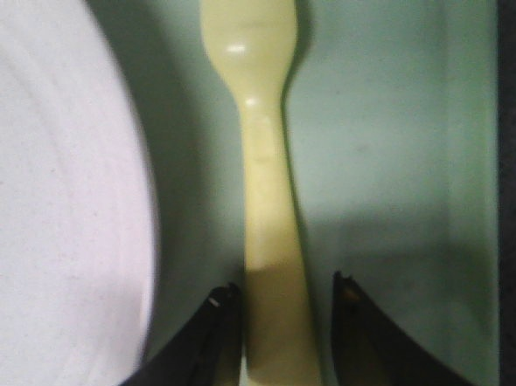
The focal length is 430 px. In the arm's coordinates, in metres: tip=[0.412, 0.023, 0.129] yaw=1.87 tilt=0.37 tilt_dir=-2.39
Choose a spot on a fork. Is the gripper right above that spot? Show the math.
Fork: pixel (249, 35)
Going straight down, the gripper lands at: (288, 316)
Gap right in the image ≈ -0.009 m
Gap up in the image ≈ 0.076 m
Image right, in the arm's axes = (cos(yaw), sin(yaw)) = (cos(1.87), sin(1.87)) = (-0.295, 0.956)
Image up, in the arm's axes = (-sin(yaw), cos(yaw)) = (-0.956, -0.295)
Move = gap right × image right + gap up × image up = -0.009 × (-0.295, 0.956) + 0.076 × (-0.956, -0.295) = (-0.070, -0.031) m
Target = tip + move = (0.412, 0.023) + (-0.070, -0.031) = (0.342, -0.008) m
Distance to move = √((-0.070)² + (-0.031)²) = 0.077 m
Lined up (within 0.02 m)? 0.077 ≥ 0.02, so no
